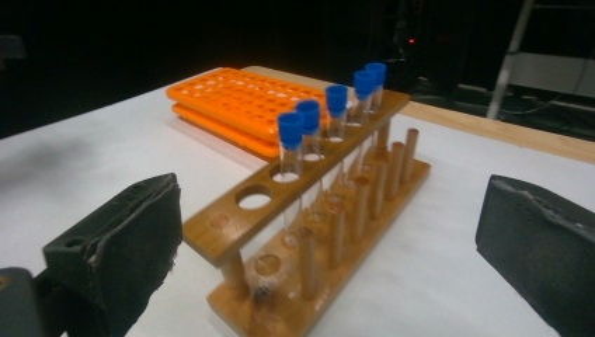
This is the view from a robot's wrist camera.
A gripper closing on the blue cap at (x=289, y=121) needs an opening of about 0.5 inches.
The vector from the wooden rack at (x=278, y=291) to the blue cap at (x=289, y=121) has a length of 4.6 inches.
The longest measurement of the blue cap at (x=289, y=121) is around 0.8 inches.
